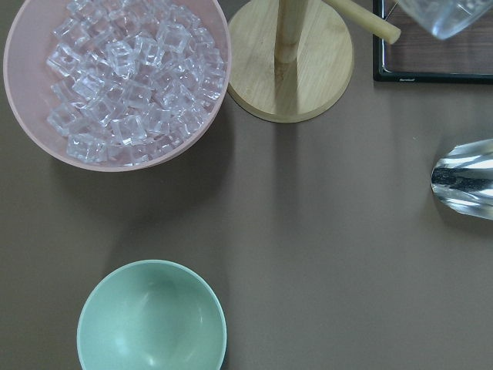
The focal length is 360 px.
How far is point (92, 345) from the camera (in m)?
0.33
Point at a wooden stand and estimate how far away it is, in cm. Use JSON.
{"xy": [289, 69], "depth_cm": 39.3}
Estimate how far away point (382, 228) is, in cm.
38.3
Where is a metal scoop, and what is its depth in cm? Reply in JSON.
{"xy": [466, 177], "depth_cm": 36.7}
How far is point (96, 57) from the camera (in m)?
0.35
